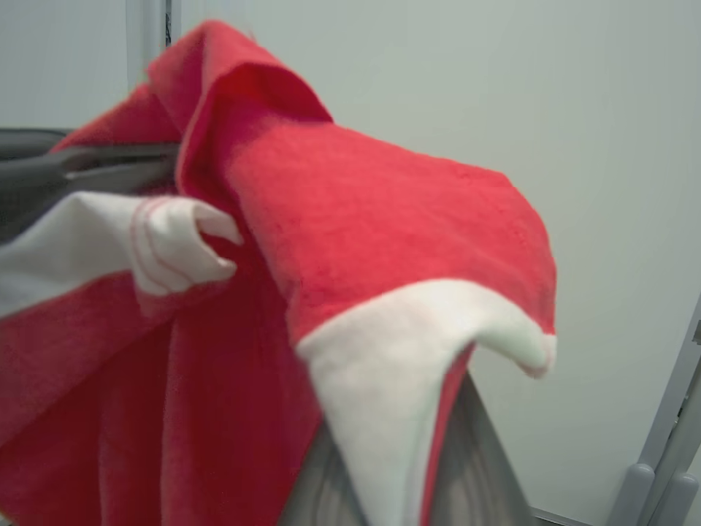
estimated 3D distance, the surface at x=675, y=85 to the surface at x=685, y=412 (m): 0.498
the surface at x=473, y=84 distance from viewpoint (m): 0.548
distance from camera to the surface at x=667, y=302 (m): 0.484
lens-to-surface at x=472, y=33 distance (m): 0.532
the surface at x=685, y=412 depth estimate (m): 0.488
